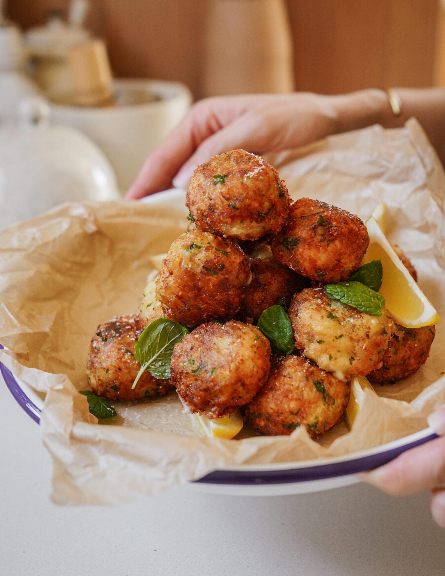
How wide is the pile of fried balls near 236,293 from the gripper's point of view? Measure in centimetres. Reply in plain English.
Edge to edge, the pile of fried balls near 236,293 spans 16.6cm.
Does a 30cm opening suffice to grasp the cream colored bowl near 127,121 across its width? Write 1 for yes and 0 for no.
1
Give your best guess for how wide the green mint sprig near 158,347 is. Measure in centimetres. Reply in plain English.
The real width of the green mint sprig near 158,347 is roughly 1.9cm.
